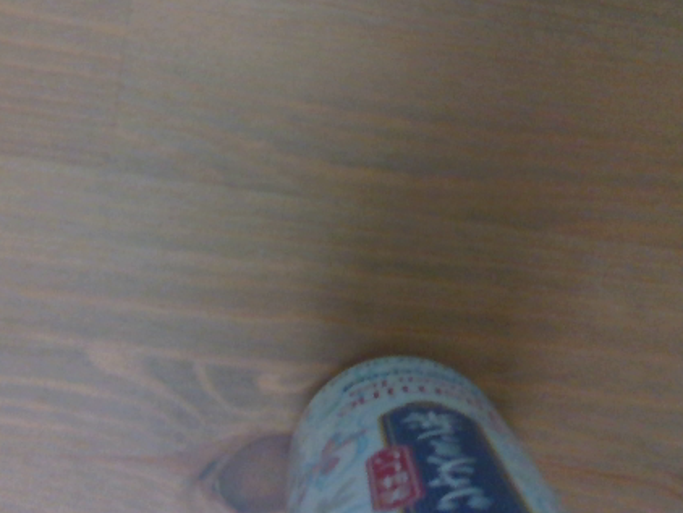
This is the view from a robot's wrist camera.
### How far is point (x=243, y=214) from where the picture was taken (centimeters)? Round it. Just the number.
25

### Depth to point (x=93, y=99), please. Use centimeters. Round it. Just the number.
25

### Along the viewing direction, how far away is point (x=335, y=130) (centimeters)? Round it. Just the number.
25

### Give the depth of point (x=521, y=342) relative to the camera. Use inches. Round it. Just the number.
10

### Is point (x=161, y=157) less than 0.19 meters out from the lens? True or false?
false

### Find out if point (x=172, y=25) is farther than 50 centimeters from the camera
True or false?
false

